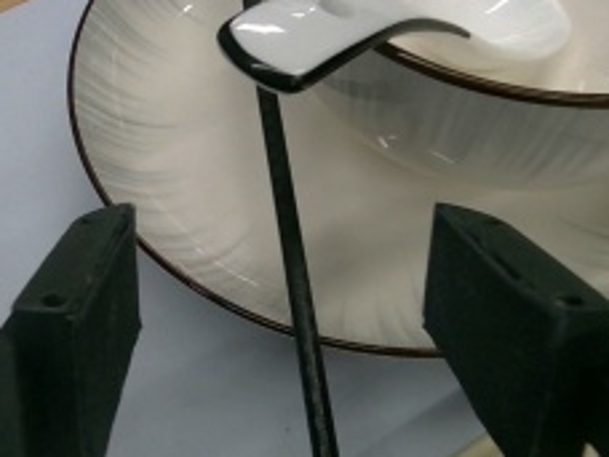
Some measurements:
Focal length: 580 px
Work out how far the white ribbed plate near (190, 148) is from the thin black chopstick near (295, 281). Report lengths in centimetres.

about 6.8 cm

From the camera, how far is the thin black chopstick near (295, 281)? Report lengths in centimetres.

about 12.6 cm

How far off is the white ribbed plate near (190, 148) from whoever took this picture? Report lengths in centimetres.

about 17.4 cm

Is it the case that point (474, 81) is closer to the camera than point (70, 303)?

nope

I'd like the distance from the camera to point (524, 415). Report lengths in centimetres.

about 8.1 cm

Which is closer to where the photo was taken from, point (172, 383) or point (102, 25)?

point (172, 383)

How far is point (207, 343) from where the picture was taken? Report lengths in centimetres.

about 15.4 cm

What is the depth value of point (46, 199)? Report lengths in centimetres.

about 17.4 cm

